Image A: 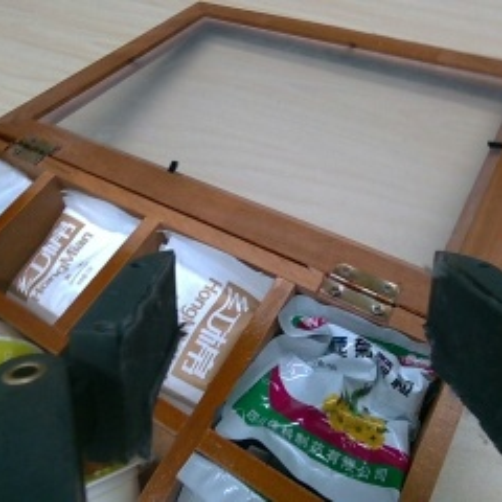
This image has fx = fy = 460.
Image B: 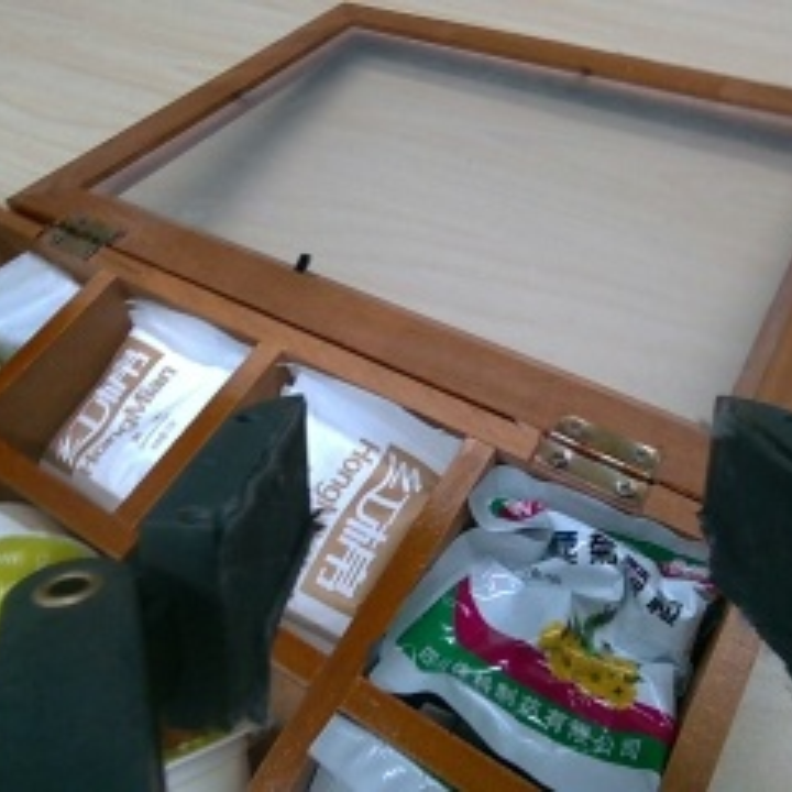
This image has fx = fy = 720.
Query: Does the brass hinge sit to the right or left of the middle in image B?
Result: right
